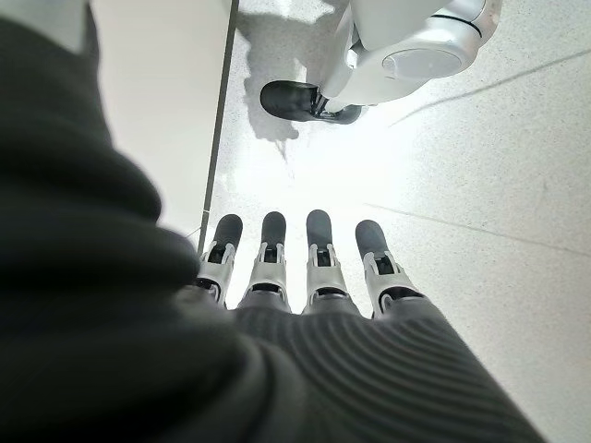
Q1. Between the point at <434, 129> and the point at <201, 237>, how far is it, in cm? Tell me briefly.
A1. The point at <201, 237> and the point at <434, 129> sit about 48.5 cm from each other.

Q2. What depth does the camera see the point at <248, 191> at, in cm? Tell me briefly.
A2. The point at <248, 191> sits 55.4 cm from the camera.

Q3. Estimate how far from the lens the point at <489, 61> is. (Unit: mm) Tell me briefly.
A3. The camera sees the point at <489, 61> at a depth of 465 mm.

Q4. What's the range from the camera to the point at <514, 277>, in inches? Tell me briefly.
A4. In this image, the depth of the point at <514, 277> is roughly 20.4 in.

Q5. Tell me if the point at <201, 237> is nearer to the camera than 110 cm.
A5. Yes.

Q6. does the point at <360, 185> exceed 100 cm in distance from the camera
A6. No.

